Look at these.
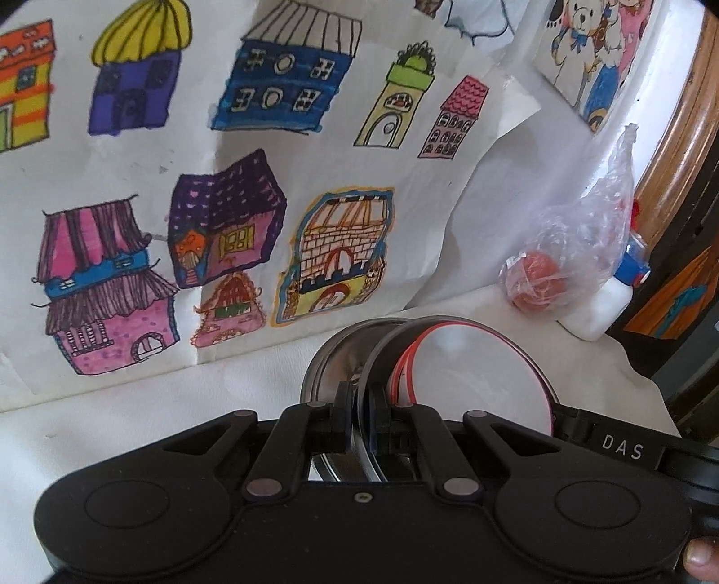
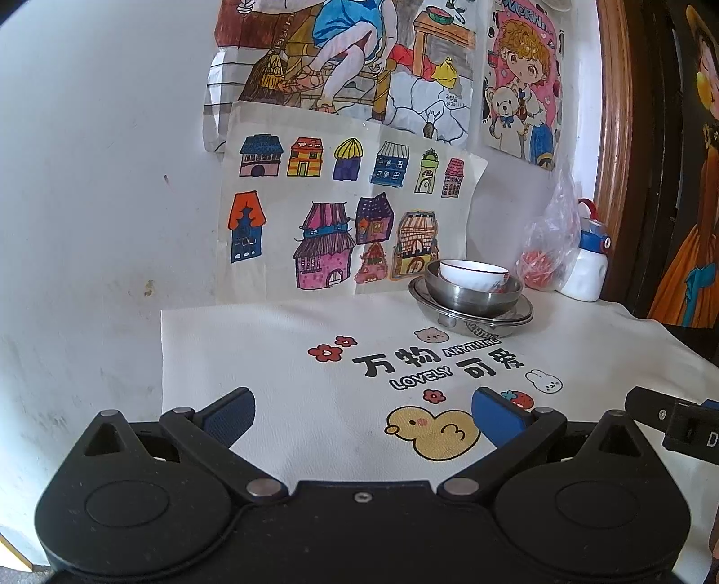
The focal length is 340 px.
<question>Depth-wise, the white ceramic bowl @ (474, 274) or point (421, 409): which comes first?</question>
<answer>point (421, 409)</answer>
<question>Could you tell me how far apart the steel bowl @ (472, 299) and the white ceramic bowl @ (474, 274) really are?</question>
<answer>about 2.9 cm</answer>
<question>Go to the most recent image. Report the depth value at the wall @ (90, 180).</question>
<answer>about 24.8 cm</answer>
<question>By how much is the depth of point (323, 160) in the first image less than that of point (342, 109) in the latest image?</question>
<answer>19.6 cm</answer>
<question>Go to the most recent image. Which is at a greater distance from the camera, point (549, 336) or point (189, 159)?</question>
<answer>point (549, 336)</answer>
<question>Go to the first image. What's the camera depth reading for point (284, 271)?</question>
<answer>about 19.4 cm</answer>
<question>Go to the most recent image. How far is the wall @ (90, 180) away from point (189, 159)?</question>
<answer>about 11.8 cm</answer>
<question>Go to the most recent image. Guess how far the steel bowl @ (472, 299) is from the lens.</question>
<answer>about 36.5 cm</answer>
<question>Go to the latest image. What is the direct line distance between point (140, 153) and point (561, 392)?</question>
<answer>about 49.6 cm</answer>
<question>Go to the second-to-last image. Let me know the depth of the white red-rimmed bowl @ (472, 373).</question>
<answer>about 17.8 cm</answer>
